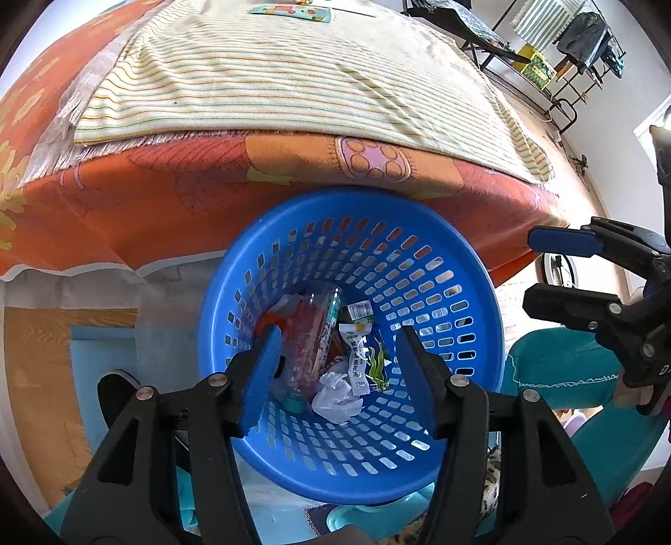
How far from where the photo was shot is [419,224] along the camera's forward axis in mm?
229

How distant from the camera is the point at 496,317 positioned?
207 mm

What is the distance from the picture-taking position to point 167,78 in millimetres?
121

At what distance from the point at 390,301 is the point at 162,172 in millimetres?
311

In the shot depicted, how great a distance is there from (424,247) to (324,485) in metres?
0.229

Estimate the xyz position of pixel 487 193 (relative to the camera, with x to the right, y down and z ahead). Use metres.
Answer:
(0.134, -0.063, 0.196)

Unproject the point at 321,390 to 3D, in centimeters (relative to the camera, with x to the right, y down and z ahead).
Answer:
(-1.9, 15.5, 29.2)

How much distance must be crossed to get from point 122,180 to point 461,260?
280mm

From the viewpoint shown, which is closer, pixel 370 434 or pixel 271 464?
pixel 271 464

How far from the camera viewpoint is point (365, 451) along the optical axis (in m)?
0.202

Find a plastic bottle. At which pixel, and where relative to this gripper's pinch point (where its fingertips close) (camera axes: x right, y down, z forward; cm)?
(313, 335), offset (-3.1, 5.8, 20.0)

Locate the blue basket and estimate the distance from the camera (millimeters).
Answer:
(453, 268), 239 millimeters

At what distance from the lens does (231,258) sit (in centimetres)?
15.8

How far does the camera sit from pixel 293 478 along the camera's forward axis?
4.73 inches

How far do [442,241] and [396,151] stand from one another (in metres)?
0.105

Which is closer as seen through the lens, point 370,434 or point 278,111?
point 278,111

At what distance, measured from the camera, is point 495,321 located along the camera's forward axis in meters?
0.207

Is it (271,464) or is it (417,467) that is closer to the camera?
(271,464)

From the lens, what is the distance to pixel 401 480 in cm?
14.1
